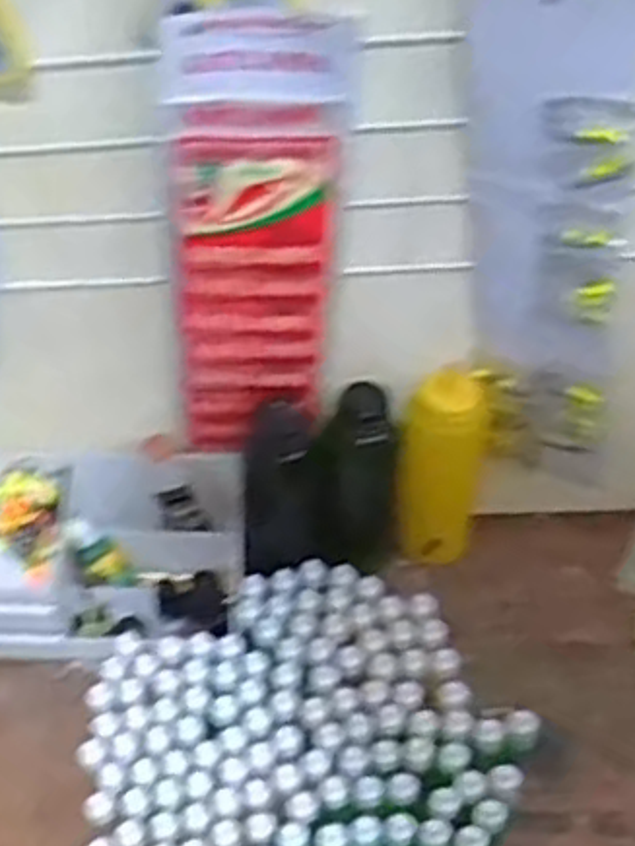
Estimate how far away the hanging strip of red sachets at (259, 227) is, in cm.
75.1
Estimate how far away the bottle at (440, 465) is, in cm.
87.9
